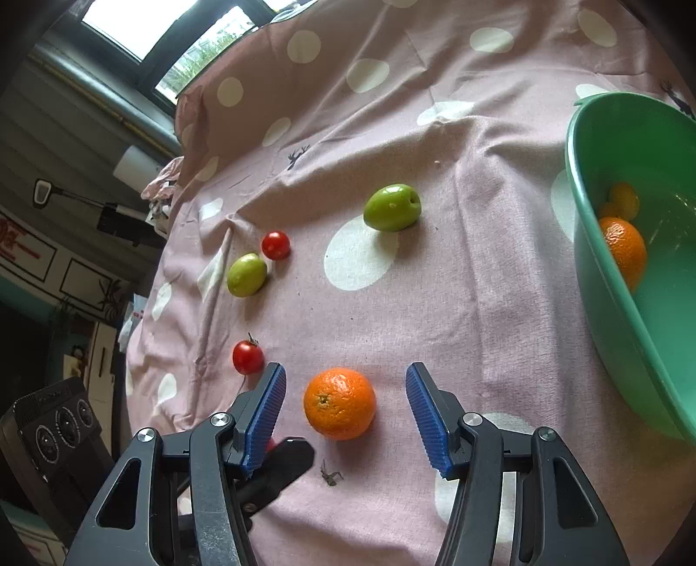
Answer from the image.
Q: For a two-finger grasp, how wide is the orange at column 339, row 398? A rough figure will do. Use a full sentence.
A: The true width of the orange at column 339, row 398 is 4 cm.
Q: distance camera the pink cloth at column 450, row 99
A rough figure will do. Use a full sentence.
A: The pink cloth at column 450, row 99 sits 23 cm from the camera.
